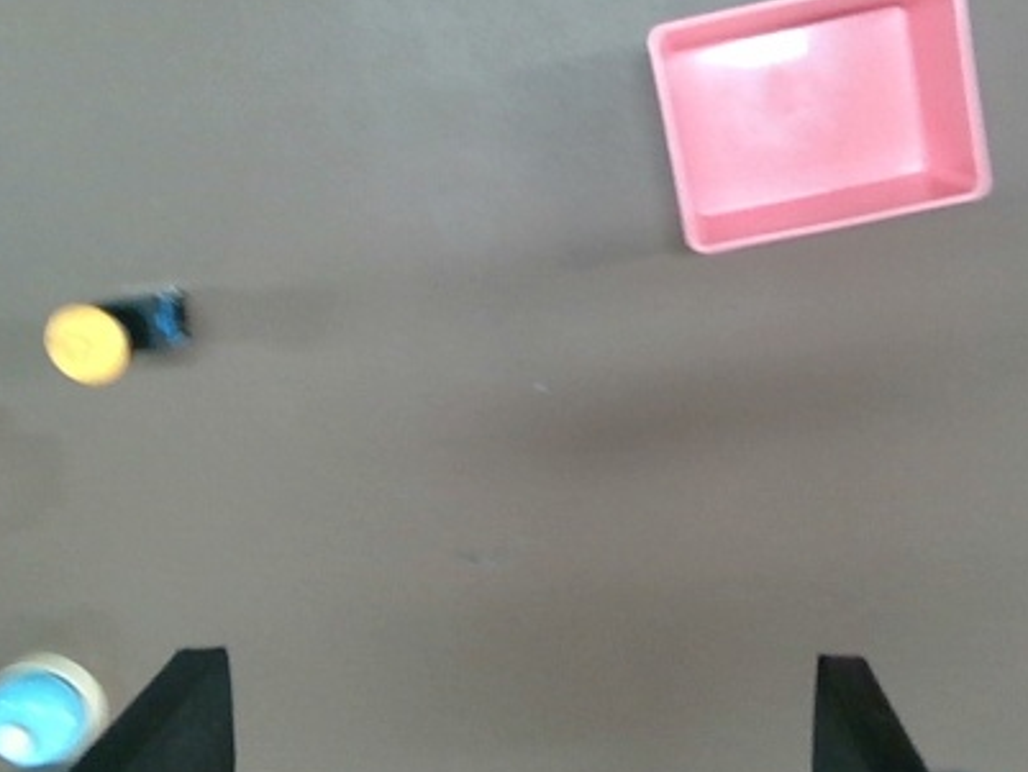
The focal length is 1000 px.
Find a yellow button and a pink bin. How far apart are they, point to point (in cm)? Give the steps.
Yellow button: pixel (88, 342), depth ≈ 48.9 cm
Pink bin: pixel (824, 109), depth ≈ 52.9 cm
Gap in the image plane ≈ 39.3 cm
Depth gap = 52.9 − 48.9 = 4.0 cm
Distance = √(gap in the image plane² + depth gap²) = √(39.3² + 4.0²) = 39.5 cm
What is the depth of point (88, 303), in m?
0.565
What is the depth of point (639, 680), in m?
0.600
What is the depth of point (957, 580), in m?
0.581
